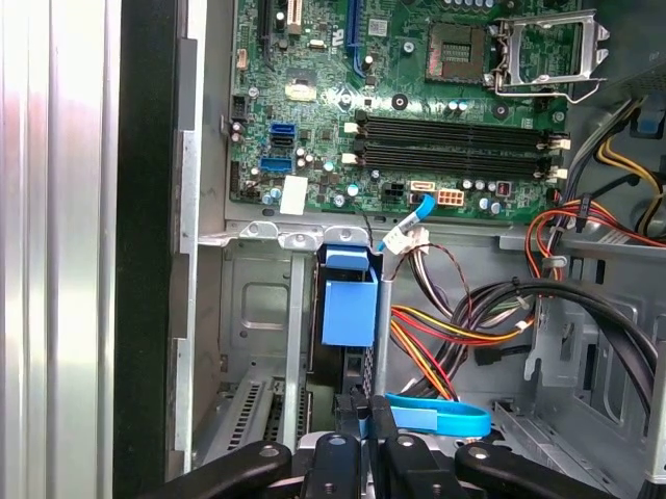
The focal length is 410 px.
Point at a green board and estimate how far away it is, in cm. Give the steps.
Position in the image: (327, 96)
Edges: (246, 98), (565, 114)
Apparent size = √((565 - 246)² + (114 - 98)²) = 319 px
Actual size ≈ 23.2 cm
Distance = focal length · actual size / apparent size = 410 · 23.2 / 319 = 29.8 cm
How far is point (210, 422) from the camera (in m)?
0.25
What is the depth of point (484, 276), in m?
0.32
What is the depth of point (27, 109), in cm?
30.5
